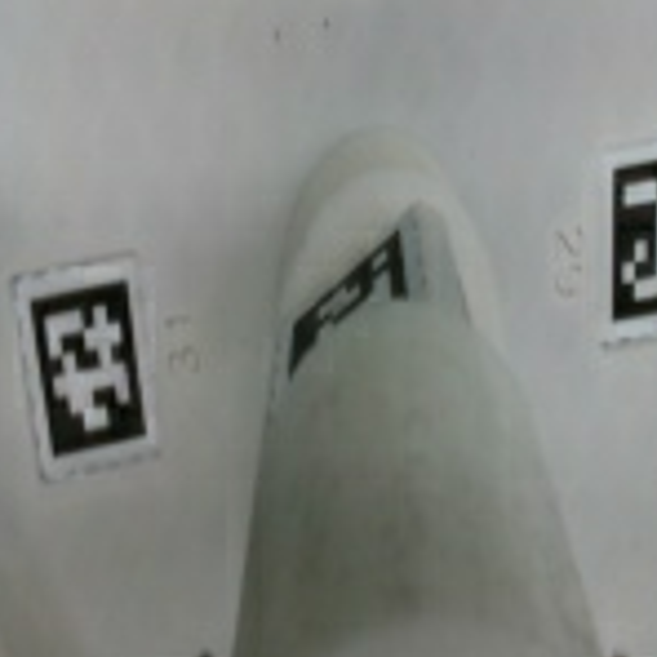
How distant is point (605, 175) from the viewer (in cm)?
14.7

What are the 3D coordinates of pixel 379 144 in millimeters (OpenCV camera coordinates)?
(10, -21, 144)

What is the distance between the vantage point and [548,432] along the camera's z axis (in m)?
0.157

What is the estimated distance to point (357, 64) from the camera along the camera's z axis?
143 mm

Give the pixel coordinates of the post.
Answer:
(415, 499)

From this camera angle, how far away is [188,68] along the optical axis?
0.470 ft

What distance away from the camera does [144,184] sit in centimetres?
14.7

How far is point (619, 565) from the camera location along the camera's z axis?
0.533 ft

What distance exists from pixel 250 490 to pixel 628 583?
90mm

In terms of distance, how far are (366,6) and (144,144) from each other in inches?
1.87

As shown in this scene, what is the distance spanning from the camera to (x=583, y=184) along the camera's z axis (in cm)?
14.8

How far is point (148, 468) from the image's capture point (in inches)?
6.19

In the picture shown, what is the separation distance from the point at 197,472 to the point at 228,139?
0.139ft

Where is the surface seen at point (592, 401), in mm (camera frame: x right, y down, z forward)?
(60, 9, 156)
